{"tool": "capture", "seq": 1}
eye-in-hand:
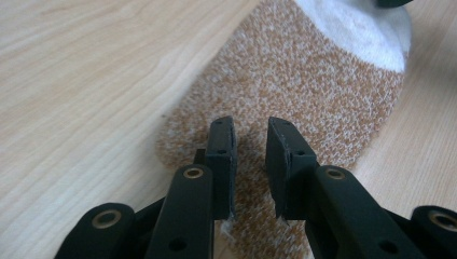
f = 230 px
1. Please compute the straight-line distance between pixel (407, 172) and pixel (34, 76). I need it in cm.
28.1 cm
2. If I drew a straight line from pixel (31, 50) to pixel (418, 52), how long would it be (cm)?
34.0 cm
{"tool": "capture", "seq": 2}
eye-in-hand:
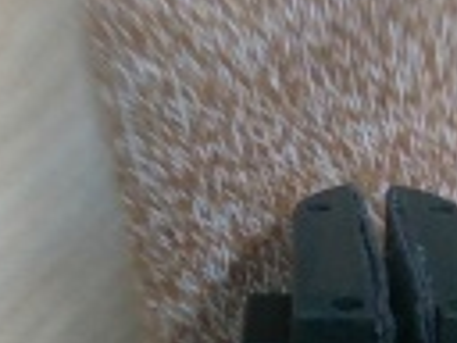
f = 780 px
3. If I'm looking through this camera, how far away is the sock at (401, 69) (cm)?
14.4 cm
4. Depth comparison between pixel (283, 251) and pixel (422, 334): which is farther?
Pixel (283, 251)
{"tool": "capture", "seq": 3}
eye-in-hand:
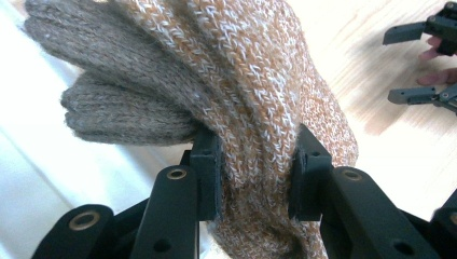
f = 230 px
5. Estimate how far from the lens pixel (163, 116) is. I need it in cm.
9.9 cm
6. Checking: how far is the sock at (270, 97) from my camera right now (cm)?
7.7 cm
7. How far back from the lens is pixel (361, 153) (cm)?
29.9 cm
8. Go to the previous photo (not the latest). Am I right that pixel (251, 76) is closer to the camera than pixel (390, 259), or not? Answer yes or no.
No
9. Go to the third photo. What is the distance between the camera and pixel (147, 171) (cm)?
27.3 cm
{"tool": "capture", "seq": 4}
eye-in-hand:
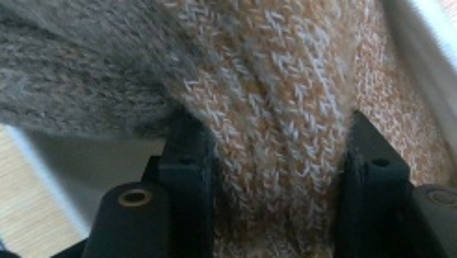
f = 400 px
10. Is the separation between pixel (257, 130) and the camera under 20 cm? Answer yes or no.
Yes
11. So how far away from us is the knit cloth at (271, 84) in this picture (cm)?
7.8 cm
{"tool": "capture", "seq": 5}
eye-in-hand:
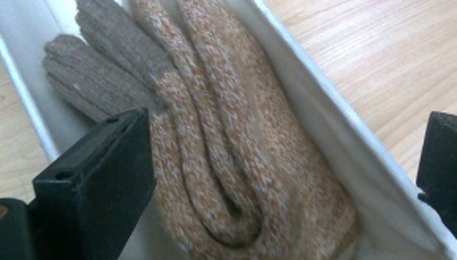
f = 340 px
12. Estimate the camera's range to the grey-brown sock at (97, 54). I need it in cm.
15.8 cm
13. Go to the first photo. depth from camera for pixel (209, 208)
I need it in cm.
5.8 cm
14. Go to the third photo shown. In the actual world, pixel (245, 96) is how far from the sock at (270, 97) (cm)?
0.8 cm
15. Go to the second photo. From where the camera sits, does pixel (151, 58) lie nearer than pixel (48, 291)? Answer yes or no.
Yes
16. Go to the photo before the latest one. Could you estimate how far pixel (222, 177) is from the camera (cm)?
8.6 cm
